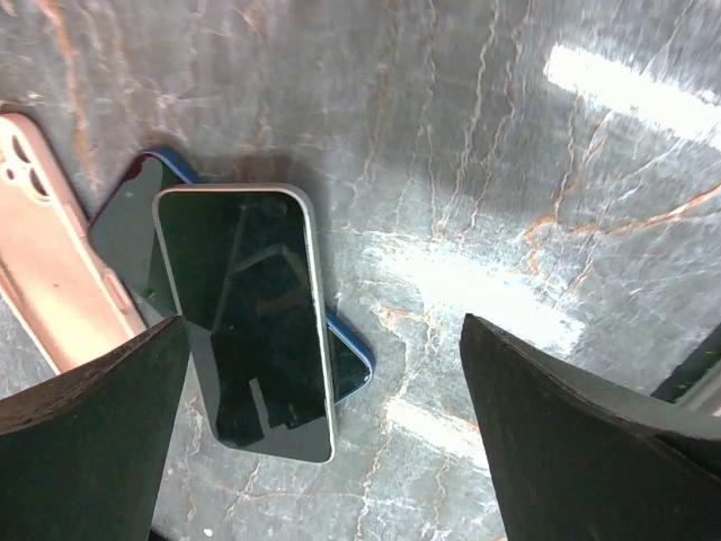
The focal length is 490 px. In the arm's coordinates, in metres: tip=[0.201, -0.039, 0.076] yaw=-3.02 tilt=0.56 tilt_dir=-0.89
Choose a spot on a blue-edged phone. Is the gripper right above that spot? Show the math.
Blue-edged phone: at (122, 233)
Going straight down, the gripper lands at: (373, 252)
Error right in the image ≈ -0.120 m
Error up in the image ≈ 0.002 m
Image right, in the arm's axes = (cos(yaw), sin(yaw)) = (cos(-3.02), sin(-3.02)) = (-0.993, -0.121)
Image up, in the arm's axes = (-sin(yaw), cos(yaw)) = (0.121, -0.993)
Move = error right × image right + error up × image up = -0.120 × (-0.993, -0.121) + 0.002 × (0.121, -0.993) = (0.119, 0.013) m
Target = tip + move = (0.201, -0.039) + (0.119, 0.013) = (0.320, -0.026) m
Distance to move = √(0.119² + 0.013²) = 0.120 m
Lined up (within 0.02 m)? 0.120 ≥ 0.02, so no
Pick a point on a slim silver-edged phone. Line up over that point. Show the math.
Slim silver-edged phone: at (234, 228)
Going straight down, the gripper lands at: (373, 252)
Error right in the image ≈ -0.055 m
Error up in the image ≈ 0.012 m
Image right, in the arm's axes = (cos(yaw), sin(yaw)) = (cos(-3.02), sin(-3.02)) = (-0.993, -0.121)
Image up, in the arm's axes = (-sin(yaw), cos(yaw)) = (0.121, -0.993)
Move = error right × image right + error up × image up = -0.055 × (-0.993, -0.121) + 0.012 × (0.121, -0.993) = (0.056, -0.005) m
Target = tip + move = (0.201, -0.039) + (0.056, -0.005) = (0.257, -0.044) m
Distance to move = √(0.056² + (-0.005)²) = 0.056 m
Already lined up (within 0.02 m)? 0.056 ≥ 0.02, so no
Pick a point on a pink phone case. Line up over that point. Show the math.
Pink phone case: at (5, 192)
Going straight down, the gripper lands at: (373, 252)
Error right in the image ≈ -0.196 m
Error up in the image ≈ 0.015 m
Image right, in the arm's axes = (cos(yaw), sin(yaw)) = (cos(-3.02), sin(-3.02)) = (-0.993, -0.121)
Image up, in the arm's axes = (-sin(yaw), cos(yaw)) = (0.121, -0.993)
Move = error right × image right + error up × image up = -0.196 × (-0.993, -0.121) + 0.015 × (0.121, -0.993) = (0.196, 0.009) m
Target = tip + move = (0.201, -0.039) + (0.196, 0.009) = (0.397, -0.030) m
Distance to move = √(0.196² + 0.009²) = 0.196 m
Already lined up (within 0.02 m)? 0.196 ≥ 0.02, so no
